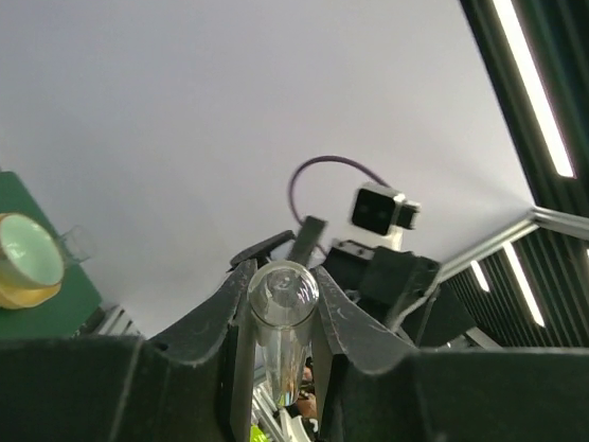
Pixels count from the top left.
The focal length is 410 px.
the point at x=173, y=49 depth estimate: 793 millimeters
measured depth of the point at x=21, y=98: 776 millimeters
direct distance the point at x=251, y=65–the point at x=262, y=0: 123 millimeters
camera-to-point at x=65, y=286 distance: 733 millimeters
